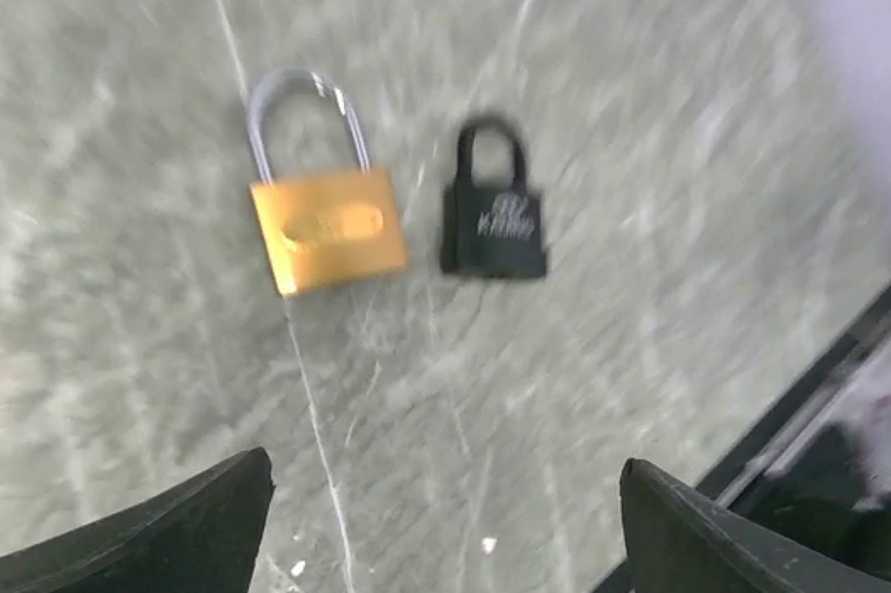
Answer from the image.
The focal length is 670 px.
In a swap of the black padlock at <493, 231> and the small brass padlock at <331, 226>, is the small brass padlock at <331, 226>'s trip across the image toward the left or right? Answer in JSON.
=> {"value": "right"}
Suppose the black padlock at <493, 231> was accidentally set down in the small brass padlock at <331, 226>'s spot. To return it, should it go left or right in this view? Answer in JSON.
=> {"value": "right"}
